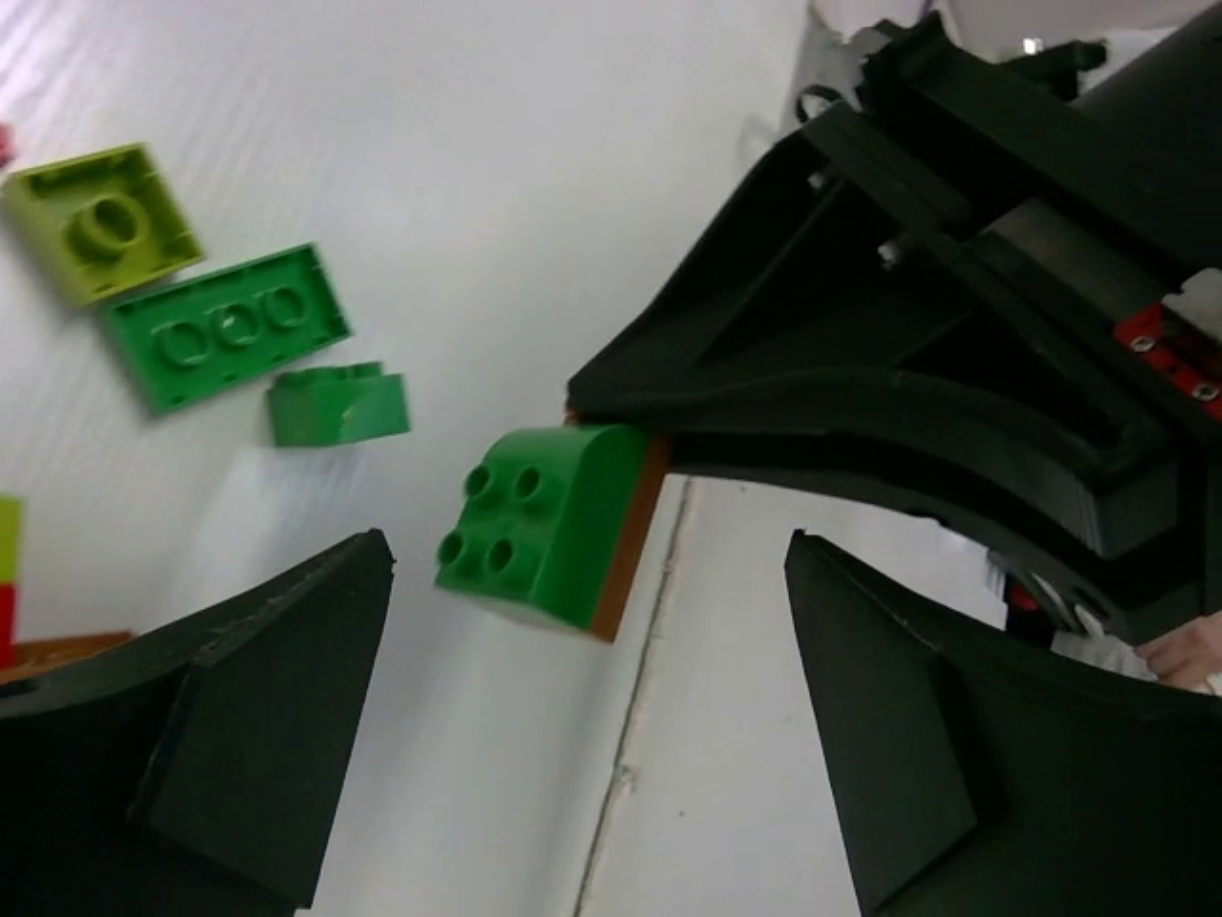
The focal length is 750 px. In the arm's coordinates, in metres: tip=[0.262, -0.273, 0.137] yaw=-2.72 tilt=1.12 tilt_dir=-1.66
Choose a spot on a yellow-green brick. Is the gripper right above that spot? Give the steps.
Yellow-green brick: at (10, 507)
Where the gripper would land: (567, 550)
Error right in the image ≈ -0.079 m
Error up in the image ≈ 0.009 m
Image right, in the arm's axes = (cos(yaw), sin(yaw)) = (cos(-2.72), sin(-2.72)) = (-0.912, -0.409)
Image up, in the arm's axes = (-sin(yaw), cos(yaw)) = (0.409, -0.912)
Move = error right × image right + error up × image up = -0.079 × (-0.912, -0.409) + 0.009 × (0.409, -0.912) = (0.076, 0.024) m
New position = tip + move = (0.262, -0.273) + (0.076, 0.024) = (0.338, -0.249) m
Length of the move = √(0.076² + 0.024²) = 0.080 m
Lined up (within 0.02 m)? 0.080 ≥ 0.02, so no
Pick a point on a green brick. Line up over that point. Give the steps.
Green brick: at (100, 218)
Where the gripper would land: (567, 550)
Error right in the image ≈ -0.061 m
Error up in the image ≈ 0.082 m
Image right, in the arm's axes = (cos(yaw), sin(yaw)) = (cos(-2.72), sin(-2.72)) = (-0.912, -0.409)
Image up, in the arm's axes = (-sin(yaw), cos(yaw)) = (0.409, -0.912)
Move = error right × image right + error up × image up = -0.061 × (-0.912, -0.409) + 0.082 × (0.409, -0.912) = (0.089, -0.050) m
New position = tip + move = (0.262, -0.273) + (0.089, -0.050) = (0.351, -0.323) m
Length of the move = √(0.089² + (-0.050)²) = 0.102 m
Lined up before the move (within 0.02 m)? 0.102 ≥ 0.02, so no
